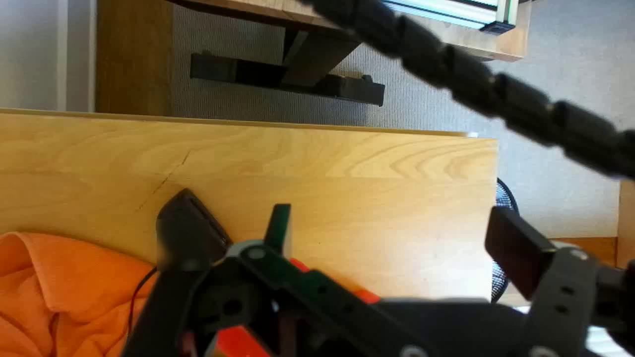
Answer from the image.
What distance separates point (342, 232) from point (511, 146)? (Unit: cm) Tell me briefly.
From point (342, 232) to point (511, 146) it is 118.5cm.
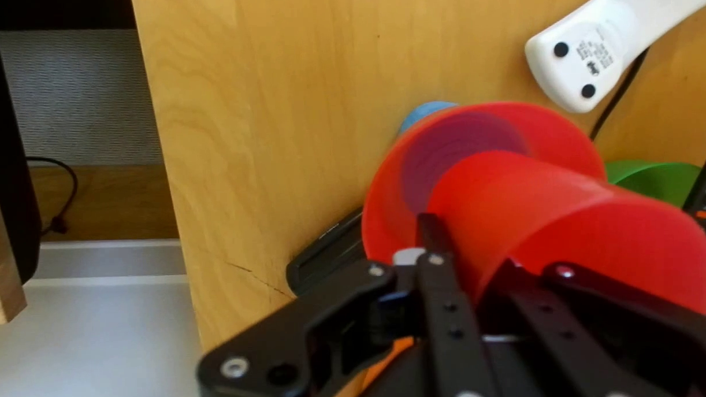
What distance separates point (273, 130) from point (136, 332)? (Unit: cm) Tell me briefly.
From point (273, 130) to point (136, 332) it is 77.7cm.
